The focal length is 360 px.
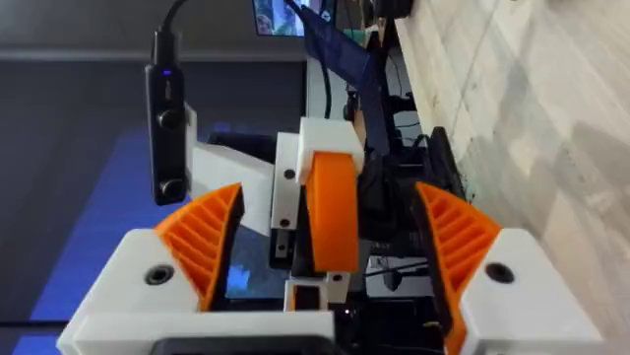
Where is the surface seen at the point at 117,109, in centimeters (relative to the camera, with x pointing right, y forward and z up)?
(-146.3, 261.0, 45.3)

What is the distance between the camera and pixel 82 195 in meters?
2.27

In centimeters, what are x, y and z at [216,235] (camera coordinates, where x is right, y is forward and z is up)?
(-3.9, 13.7, -2.4)

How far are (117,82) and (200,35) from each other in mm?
726

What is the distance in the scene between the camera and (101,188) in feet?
7.51

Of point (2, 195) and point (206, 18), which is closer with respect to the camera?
point (2, 195)

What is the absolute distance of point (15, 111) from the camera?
8.582 ft

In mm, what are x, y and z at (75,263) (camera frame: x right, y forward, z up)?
(-1395, 2055, -522)

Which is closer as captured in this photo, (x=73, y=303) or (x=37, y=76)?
(x=73, y=303)

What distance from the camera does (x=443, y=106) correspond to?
0.45 m

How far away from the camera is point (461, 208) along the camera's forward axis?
0.475ft

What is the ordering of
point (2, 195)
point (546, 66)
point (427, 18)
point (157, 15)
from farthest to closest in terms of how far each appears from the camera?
1. point (157, 15)
2. point (2, 195)
3. point (427, 18)
4. point (546, 66)

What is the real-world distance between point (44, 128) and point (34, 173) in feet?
1.20

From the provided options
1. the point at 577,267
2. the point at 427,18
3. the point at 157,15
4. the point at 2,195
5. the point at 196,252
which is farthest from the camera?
the point at 157,15

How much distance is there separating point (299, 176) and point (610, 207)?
175 mm

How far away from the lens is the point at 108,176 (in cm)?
233.4

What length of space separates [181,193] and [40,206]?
2.50m

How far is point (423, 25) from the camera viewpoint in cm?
52.2

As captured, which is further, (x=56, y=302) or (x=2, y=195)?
(x=2, y=195)

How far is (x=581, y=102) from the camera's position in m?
0.22

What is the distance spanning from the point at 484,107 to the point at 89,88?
10.150 feet

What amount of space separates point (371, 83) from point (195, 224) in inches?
32.72

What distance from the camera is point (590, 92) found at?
0.21 meters
